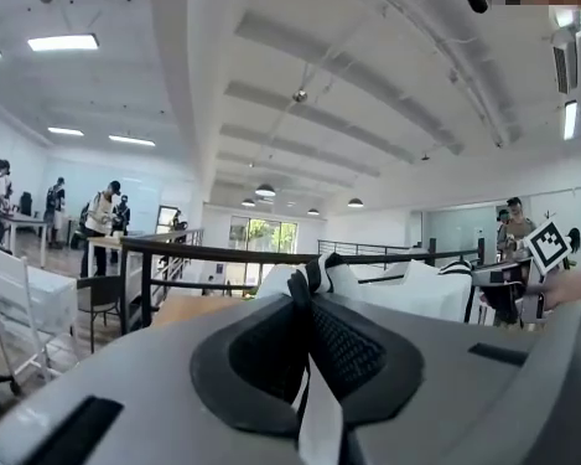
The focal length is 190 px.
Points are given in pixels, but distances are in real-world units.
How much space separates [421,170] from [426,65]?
3901 mm

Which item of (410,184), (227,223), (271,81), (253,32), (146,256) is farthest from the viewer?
(227,223)

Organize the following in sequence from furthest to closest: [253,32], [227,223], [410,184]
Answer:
1. [227,223]
2. [410,184]
3. [253,32]

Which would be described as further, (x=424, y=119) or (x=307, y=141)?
(x=307, y=141)

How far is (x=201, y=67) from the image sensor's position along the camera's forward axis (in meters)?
1.17

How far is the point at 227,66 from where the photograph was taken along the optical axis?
230.5cm

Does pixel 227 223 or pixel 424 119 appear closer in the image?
pixel 424 119

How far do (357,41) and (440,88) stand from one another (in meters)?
1.73

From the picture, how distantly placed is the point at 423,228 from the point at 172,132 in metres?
8.56

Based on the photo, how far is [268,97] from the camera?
10.396ft

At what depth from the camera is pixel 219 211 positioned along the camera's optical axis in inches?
266.32

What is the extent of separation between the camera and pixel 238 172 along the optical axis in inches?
257.82

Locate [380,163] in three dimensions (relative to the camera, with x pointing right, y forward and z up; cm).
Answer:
(309.1, 565.9, 230.6)

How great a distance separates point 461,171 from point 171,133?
8.29 meters

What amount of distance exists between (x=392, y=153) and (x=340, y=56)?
11.083 feet

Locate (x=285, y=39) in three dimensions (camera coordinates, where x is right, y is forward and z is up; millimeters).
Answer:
(-105, 1716, 2558)

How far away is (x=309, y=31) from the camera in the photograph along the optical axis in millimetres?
1605

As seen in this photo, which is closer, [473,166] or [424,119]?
[424,119]

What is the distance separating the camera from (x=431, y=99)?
7.765 ft

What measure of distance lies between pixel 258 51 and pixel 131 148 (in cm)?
462.7

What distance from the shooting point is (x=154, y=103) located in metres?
3.17

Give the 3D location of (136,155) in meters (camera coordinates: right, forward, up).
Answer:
(-4.468, 4.271, 2.030)

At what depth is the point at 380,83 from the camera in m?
2.34
